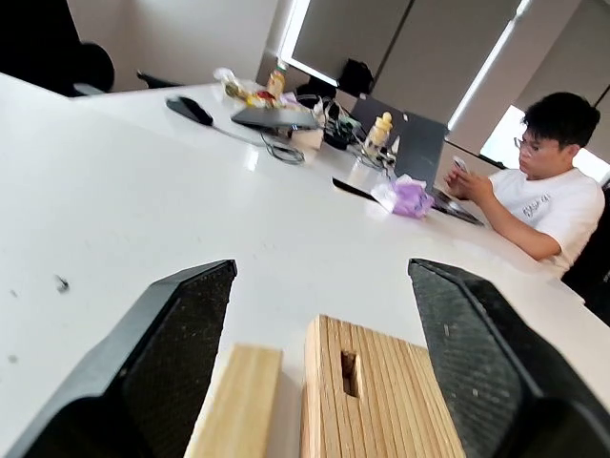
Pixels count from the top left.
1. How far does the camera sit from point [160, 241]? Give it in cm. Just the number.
26.2
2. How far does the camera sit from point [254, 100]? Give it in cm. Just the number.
104.0
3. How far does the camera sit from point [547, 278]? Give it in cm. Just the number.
75.9
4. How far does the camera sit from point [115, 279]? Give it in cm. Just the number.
20.9
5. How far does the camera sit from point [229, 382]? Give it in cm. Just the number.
16.2
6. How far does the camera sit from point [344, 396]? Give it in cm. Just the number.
16.8
